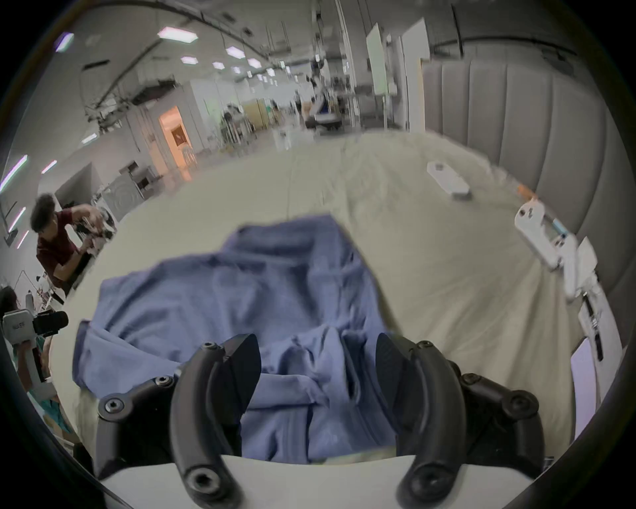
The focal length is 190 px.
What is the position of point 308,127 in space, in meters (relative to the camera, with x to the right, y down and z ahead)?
(-0.193, -2.477, 3.123)

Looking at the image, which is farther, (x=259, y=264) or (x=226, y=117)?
(x=226, y=117)

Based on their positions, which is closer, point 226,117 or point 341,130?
point 341,130

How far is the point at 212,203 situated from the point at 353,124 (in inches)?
161.51

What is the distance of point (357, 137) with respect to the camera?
681 millimetres

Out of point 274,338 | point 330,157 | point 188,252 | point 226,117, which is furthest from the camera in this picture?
point 226,117

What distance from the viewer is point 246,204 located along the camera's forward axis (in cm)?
40.3

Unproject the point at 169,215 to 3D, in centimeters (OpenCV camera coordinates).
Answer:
(-51.4, -13.7, 50.9)

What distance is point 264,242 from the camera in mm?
252

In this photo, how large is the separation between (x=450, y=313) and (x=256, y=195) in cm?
44.5

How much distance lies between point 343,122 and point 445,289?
4.319 m

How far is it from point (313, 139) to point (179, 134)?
5.818 meters

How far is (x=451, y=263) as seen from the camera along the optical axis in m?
0.201

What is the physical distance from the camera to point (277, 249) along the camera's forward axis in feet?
0.812

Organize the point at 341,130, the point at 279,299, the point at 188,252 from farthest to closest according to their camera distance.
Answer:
the point at 341,130 > the point at 188,252 > the point at 279,299

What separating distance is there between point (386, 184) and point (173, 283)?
44.1 cm

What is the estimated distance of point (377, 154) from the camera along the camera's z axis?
1.615ft

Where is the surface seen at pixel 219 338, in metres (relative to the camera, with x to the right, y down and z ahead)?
(-0.114, 0.097, 0.186)

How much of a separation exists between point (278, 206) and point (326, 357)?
0.974 feet

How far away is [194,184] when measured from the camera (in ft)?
2.275

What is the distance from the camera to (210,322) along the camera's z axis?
20.1 centimetres

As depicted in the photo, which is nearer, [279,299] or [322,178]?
[279,299]

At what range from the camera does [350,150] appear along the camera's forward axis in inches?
21.75
